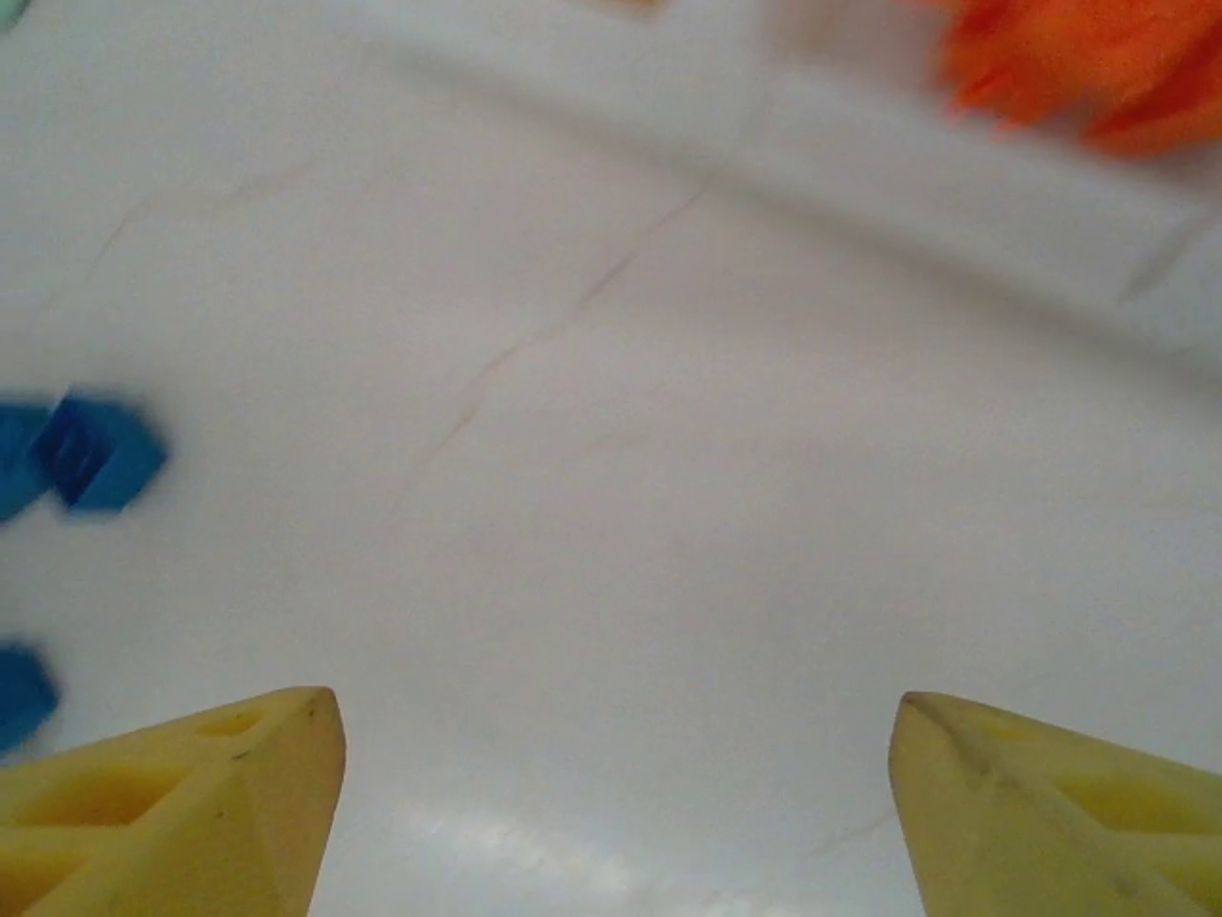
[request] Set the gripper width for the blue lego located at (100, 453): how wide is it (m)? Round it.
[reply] 0.04 m
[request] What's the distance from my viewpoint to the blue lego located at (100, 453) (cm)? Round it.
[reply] 25 cm
